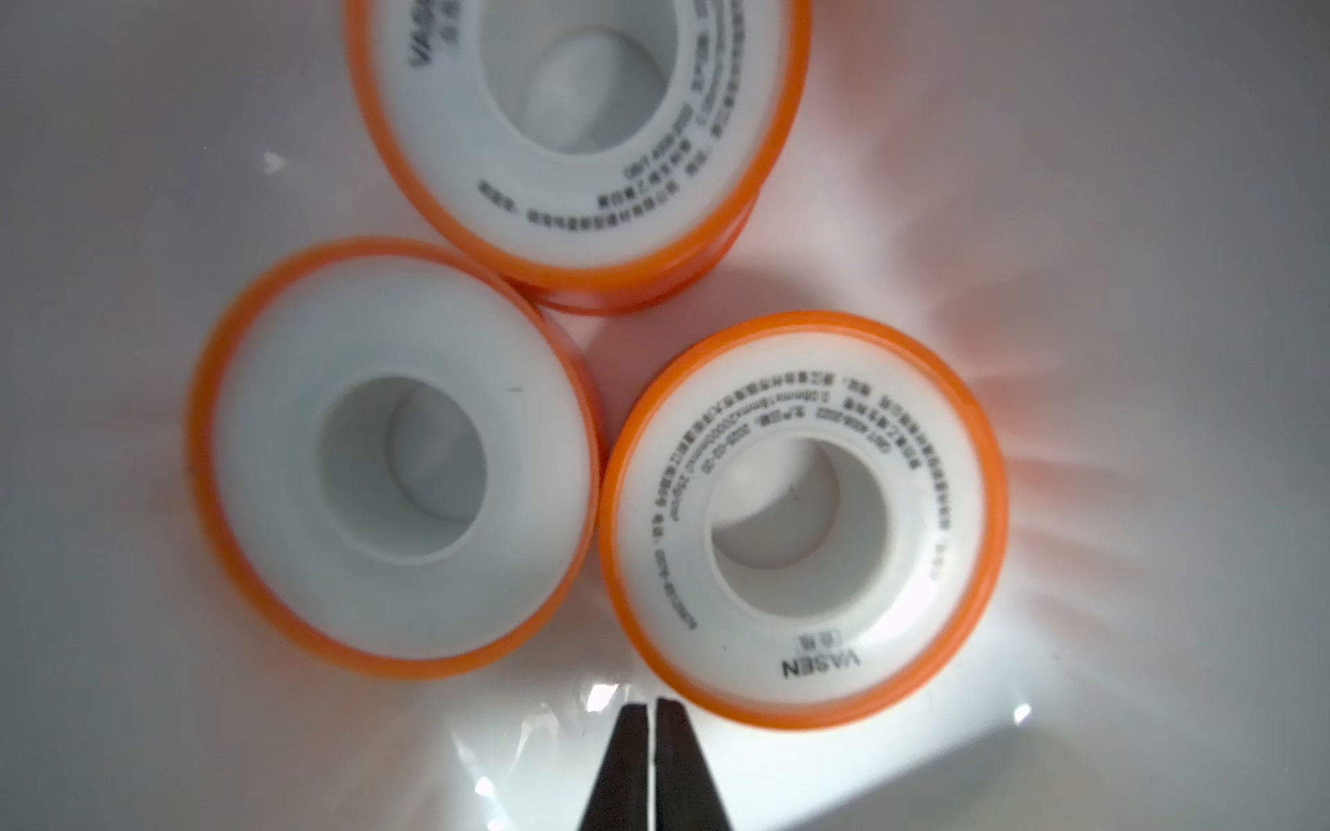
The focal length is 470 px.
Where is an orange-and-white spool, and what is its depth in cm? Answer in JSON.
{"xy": [579, 131], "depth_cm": 9.3}
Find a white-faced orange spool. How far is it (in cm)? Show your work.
Location: (404, 555)
Endpoints: (186, 427), (597, 487)
Size in the image = sqrt((597 - 186)**2 + (487 - 427)**2) = 415 px
Real size ~ 7.3 cm
Distance from the camera = focal length * real size / size in the image = 470 * 7.3 / 415 = 8.3 cm
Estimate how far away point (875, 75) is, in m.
0.089
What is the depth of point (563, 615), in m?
0.108
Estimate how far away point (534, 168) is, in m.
0.074
